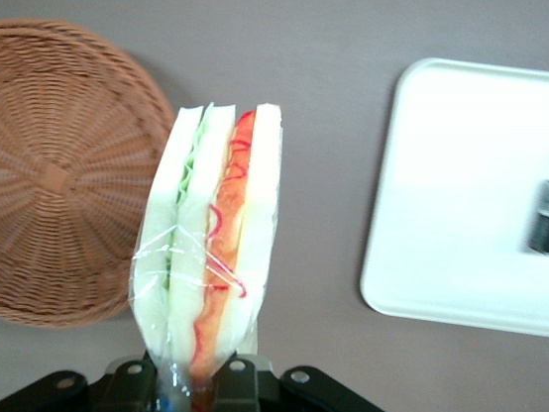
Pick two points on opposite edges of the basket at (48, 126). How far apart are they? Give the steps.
Physical size: about 28.7 cm
Edge pixels: (48, 21), (48, 326)
Size in the image = 326 - 21 = 305 px
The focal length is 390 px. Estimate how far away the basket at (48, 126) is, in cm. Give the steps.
Distance from the camera = focal length * physical size / size in the image = 390 * 28.7 / 305 = 36.7 cm
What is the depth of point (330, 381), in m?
0.108
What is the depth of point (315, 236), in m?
0.413
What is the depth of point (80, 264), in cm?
41.5
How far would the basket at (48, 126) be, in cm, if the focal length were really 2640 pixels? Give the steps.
Distance from the camera = focal length * physical size / size in the image = 2640 * 28.7 / 305 = 248.4 cm
